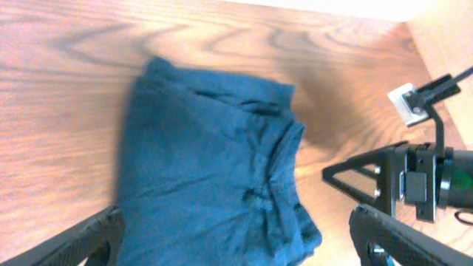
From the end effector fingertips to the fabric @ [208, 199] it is 22.3 centimeters.
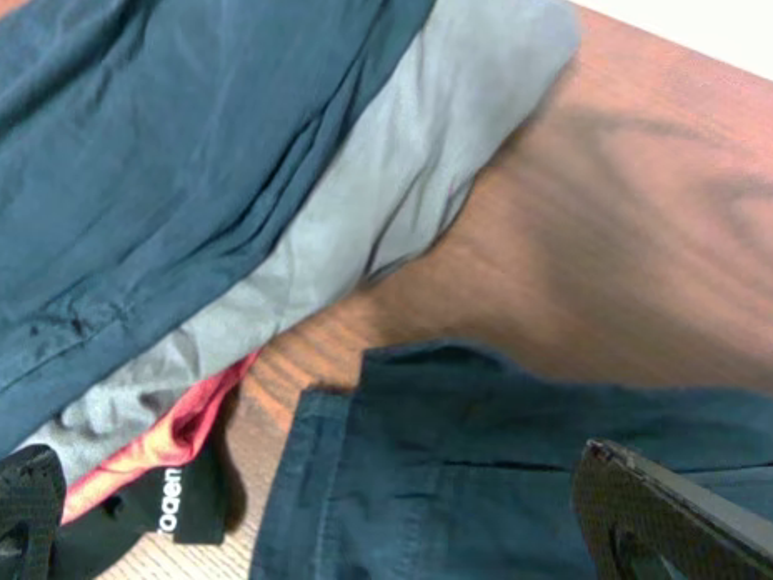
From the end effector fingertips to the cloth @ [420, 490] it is 17.1 centimeters.
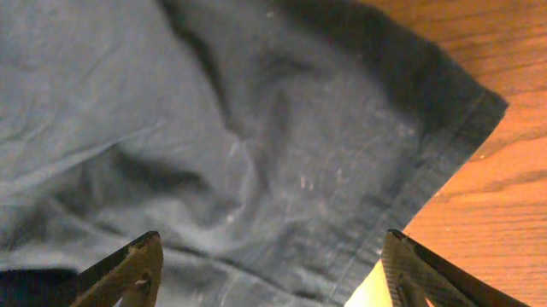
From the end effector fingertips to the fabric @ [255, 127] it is 8.5 centimeters.
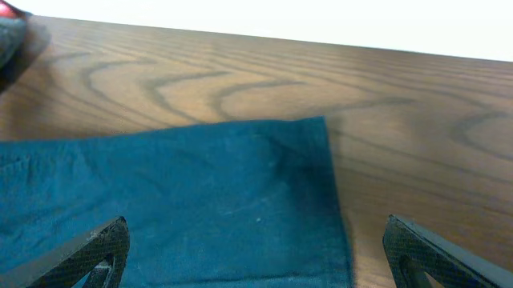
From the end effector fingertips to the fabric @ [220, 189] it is 15.9 centimeters.
